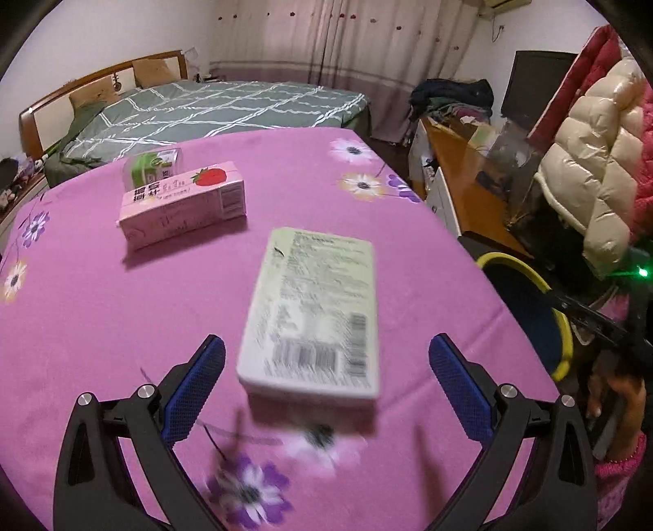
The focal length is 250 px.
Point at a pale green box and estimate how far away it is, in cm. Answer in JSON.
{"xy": [316, 311], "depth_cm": 14.2}
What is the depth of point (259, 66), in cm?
220.8
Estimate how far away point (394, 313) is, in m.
0.186
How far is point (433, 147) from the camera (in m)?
1.130
